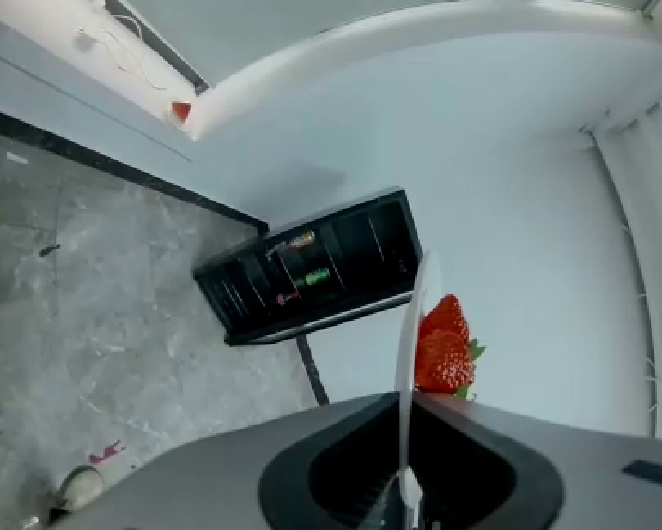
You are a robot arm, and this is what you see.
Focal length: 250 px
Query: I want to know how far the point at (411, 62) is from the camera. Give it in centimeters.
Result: Depth: 71.9 cm.
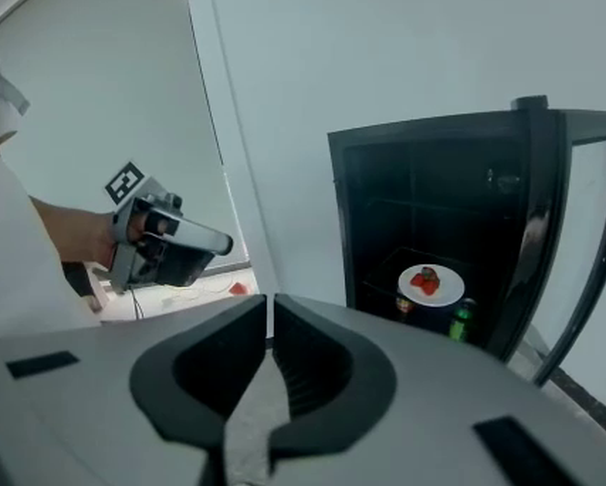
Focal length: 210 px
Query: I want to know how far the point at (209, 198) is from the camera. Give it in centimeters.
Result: Depth: 98.4 cm.
